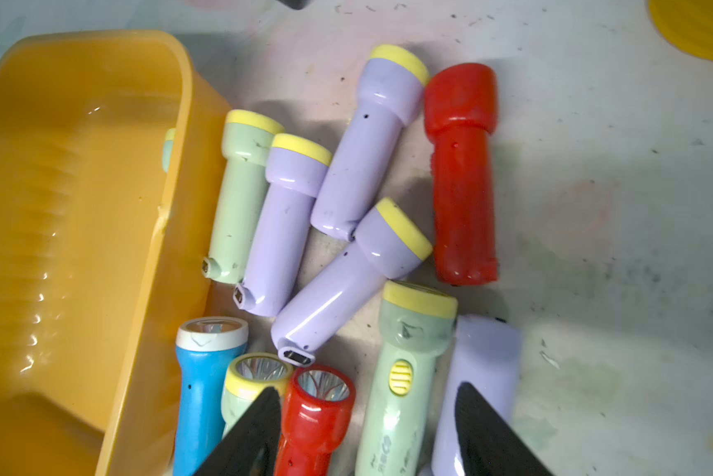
Operator: In pixel coordinates where y counts downward from the top row, which of the red flashlight at (460, 109) or the lilac flashlight at (388, 249) has the smaller y value?
Robot: The red flashlight
Operator: A curtain is lowered over the photo from its top edge. Which of the lilac flashlight at (388, 249) or the red flashlight at (460, 109) gets covered first?
Robot: The red flashlight
Operator: To bring the red flashlight at (460, 109) and the gripper together by moving only the gripper, which way should it go in the camera view: right or left?
Robot: Right
